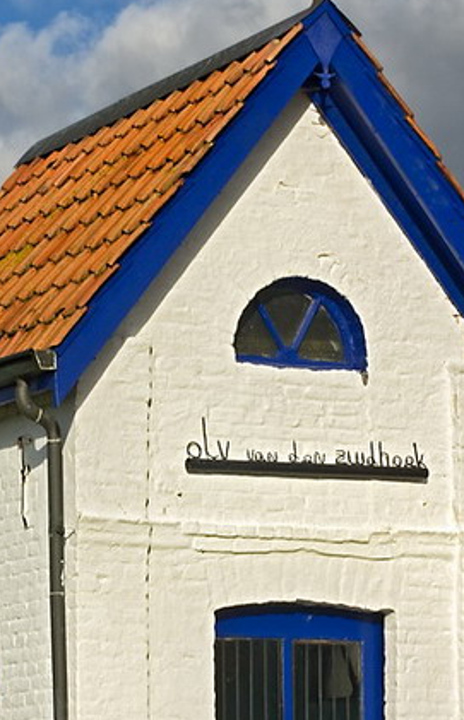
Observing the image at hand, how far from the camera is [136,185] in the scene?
17.4m

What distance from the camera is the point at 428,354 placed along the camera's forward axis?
17668mm

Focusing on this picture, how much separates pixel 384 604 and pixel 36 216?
452cm

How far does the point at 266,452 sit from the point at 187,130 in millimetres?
2526

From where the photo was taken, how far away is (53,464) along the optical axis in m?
16.1

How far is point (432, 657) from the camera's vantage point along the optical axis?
674 inches

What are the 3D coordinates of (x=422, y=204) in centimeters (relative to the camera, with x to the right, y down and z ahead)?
(143, -117, 1763)

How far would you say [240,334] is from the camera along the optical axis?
17.0 m

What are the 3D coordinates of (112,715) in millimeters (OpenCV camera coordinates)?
(-817, 2427, 15793)

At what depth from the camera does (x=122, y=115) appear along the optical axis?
768 inches

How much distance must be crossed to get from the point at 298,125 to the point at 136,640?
4130 mm

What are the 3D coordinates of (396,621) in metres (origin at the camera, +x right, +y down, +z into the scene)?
(1.20, 1.92, 17.01)

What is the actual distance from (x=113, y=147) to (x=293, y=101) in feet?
6.59

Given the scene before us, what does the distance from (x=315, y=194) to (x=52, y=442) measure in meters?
2.92

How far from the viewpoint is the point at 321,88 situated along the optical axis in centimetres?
1740

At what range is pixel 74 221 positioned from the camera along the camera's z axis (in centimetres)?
1796

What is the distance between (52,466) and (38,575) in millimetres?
814

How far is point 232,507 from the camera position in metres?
16.6
